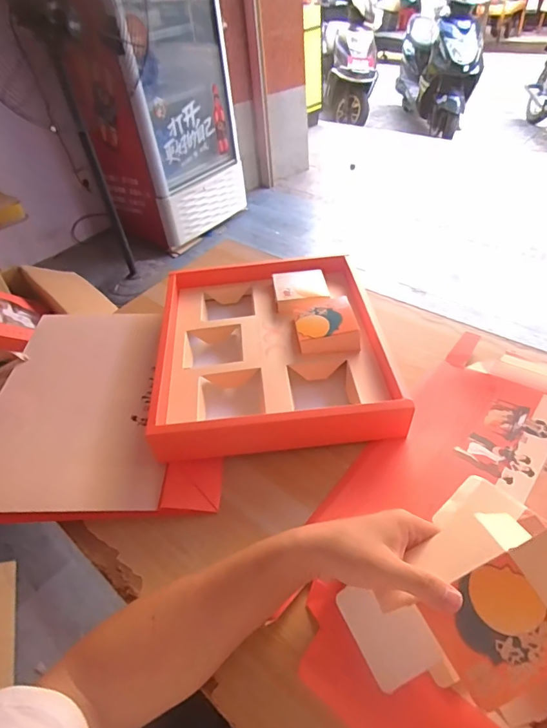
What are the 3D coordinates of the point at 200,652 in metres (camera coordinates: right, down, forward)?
(-0.062, 0.249, 0.380)

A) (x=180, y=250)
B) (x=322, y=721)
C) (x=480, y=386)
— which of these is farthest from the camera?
(x=180, y=250)

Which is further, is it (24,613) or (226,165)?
(226,165)

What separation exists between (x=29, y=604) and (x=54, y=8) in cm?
183.9

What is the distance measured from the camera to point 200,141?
2341mm

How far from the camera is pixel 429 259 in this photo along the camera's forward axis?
2.258m

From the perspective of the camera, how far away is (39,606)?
1185mm

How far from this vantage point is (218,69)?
2329mm

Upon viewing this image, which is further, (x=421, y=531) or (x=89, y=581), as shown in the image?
(x=89, y=581)

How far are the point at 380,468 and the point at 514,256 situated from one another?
2143mm

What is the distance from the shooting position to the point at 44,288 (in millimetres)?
1476

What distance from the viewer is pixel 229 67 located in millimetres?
2396

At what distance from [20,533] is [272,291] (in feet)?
3.710

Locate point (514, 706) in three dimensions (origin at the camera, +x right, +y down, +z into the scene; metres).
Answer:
(0.202, 0.287, 0.370)

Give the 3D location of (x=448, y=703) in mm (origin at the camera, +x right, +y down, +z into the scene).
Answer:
(147, 285, 371)

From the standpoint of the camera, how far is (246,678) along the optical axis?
1.310 feet

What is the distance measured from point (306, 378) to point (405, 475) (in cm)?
19.1

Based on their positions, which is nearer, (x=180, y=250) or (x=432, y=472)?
(x=432, y=472)

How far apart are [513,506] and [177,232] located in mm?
2267

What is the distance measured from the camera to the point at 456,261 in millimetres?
2232

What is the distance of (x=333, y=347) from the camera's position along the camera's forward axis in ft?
2.061

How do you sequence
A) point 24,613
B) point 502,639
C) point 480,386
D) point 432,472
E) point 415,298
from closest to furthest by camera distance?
point 502,639, point 432,472, point 480,386, point 24,613, point 415,298

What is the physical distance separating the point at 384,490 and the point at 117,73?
7.621ft
